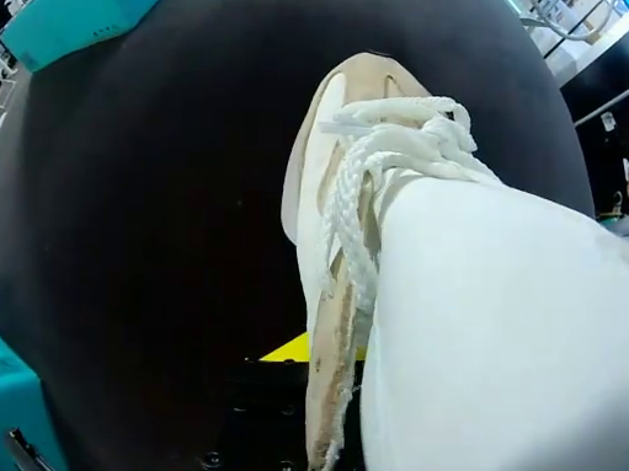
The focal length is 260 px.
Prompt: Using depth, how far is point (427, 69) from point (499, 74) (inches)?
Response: Approximately 4.8 in.

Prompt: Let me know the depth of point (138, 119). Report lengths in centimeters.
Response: Approximately 16.8 cm.

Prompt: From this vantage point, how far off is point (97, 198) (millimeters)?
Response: Approximately 154 mm.

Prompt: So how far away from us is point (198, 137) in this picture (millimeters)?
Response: Approximately 168 mm.

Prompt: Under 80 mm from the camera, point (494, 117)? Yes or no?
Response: No.

